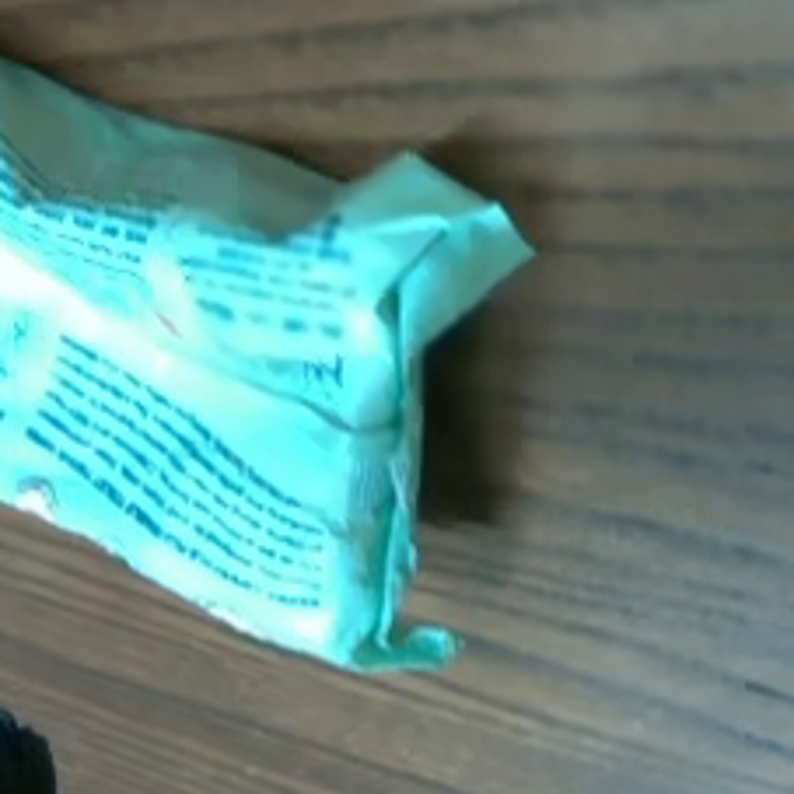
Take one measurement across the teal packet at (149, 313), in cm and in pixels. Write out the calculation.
Real size: about 6.0 cm
Edge pixels: (90, 537), (197, 134)
Size in the image = sqrt((197 - 90)^2 + (537 - 134)^2) = 417 px
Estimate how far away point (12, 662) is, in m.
0.246
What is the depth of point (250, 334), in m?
0.137
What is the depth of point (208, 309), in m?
0.139
